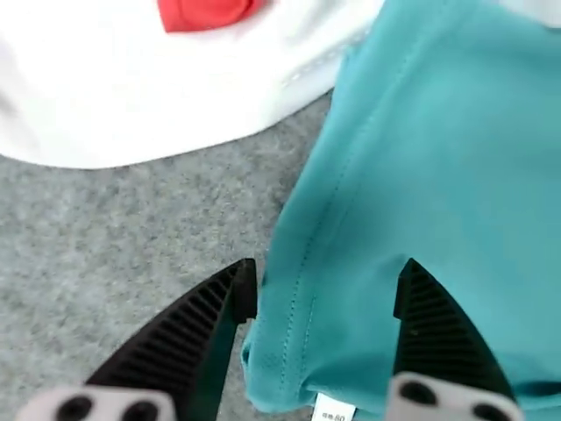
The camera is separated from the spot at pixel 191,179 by 128 millimetres.
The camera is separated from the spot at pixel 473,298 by 146 millimetres.
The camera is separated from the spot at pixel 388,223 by 133 millimetres.
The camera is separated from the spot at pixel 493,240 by 135 millimetres.
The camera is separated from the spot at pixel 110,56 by 105 millimetres.
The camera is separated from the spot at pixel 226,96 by 110 millimetres.
